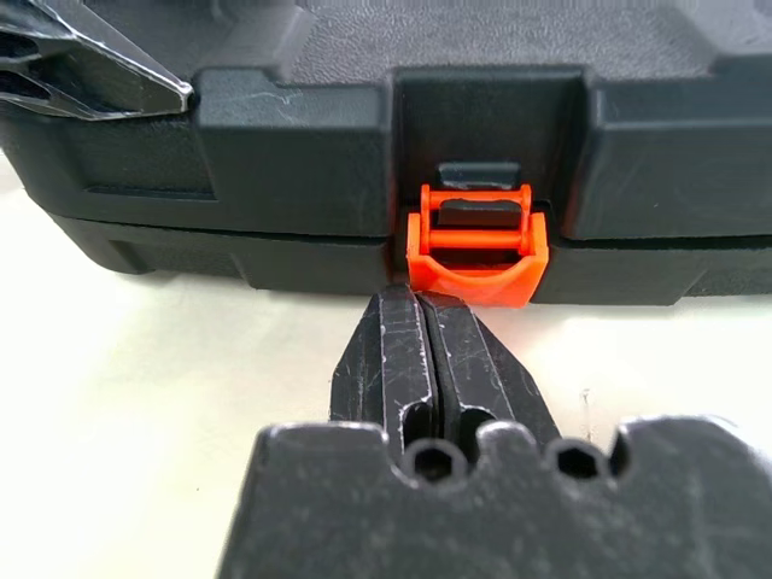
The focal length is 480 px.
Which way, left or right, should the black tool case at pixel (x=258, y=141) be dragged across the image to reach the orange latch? right
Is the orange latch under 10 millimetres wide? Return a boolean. False
